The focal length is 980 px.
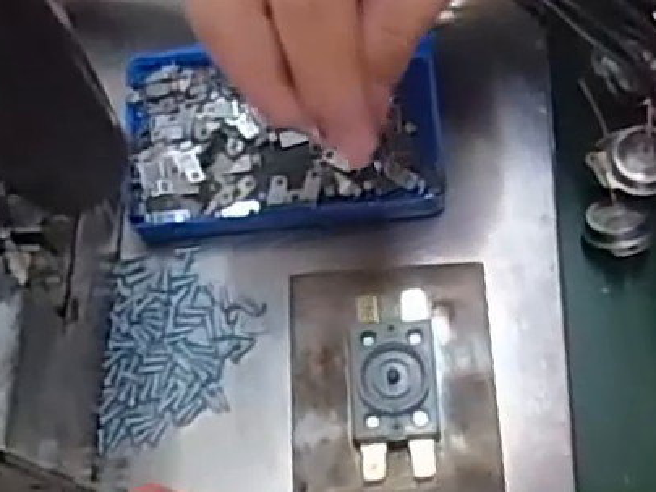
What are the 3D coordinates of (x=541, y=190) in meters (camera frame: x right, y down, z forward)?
(0.079, -0.021, 0.359)

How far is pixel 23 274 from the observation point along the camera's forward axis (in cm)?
27.9

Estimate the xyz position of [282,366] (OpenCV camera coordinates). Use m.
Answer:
(-0.015, 0.041, 0.342)

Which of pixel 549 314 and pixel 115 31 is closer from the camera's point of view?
pixel 549 314

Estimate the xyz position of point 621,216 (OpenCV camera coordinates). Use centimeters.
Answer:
(10.9, -1.1, 35.6)

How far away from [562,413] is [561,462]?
1.6 cm

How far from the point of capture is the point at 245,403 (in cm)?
33.9

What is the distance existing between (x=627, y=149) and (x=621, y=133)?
2.0 centimetres

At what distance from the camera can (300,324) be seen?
32.0 cm

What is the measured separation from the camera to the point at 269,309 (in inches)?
13.78

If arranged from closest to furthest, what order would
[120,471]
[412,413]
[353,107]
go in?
[353,107]
[412,413]
[120,471]

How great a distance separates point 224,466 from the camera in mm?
332

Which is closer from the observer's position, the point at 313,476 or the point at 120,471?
the point at 313,476

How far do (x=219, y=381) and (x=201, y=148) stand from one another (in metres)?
0.09

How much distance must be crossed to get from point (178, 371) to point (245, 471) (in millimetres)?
42

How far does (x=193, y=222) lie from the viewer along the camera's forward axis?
0.35 metres

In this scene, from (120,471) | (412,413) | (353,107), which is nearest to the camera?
(353,107)

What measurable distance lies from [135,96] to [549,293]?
0.17 metres

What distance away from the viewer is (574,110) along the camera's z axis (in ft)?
1.23

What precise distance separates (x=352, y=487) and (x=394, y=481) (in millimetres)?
13

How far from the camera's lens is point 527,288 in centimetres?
34.5

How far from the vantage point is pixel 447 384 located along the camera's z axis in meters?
0.31

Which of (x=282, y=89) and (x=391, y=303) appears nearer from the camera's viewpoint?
(x=282, y=89)
